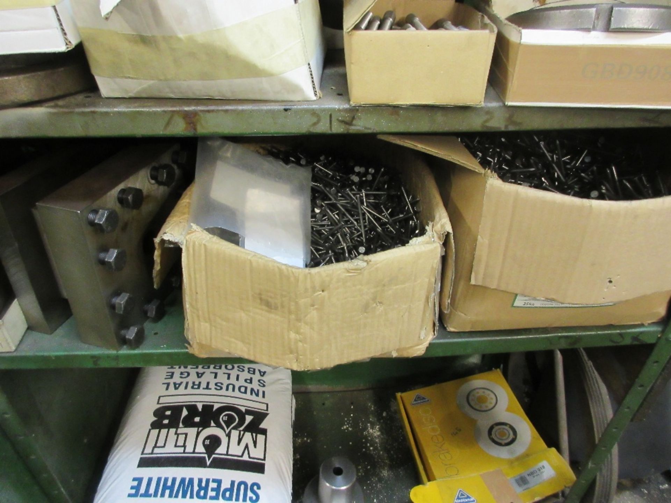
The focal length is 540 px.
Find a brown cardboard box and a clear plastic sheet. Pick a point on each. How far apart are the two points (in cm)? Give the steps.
Brown cardboard box: pixel (315, 294), depth: about 57.8 cm
Clear plastic sheet: pixel (252, 201), depth: about 73.1 cm
Difference across the image: about 14.5 cm
Depth difference = 73.1 - 57.8 = 15.3 cm
Distance = sqrt(difference across the image^2 + depth difference^2) = sqrt(14.5^2 + 15.3^2) = 21.1 cm
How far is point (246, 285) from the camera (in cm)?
58.8
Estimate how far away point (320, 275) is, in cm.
56.7
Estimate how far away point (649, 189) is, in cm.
74.4
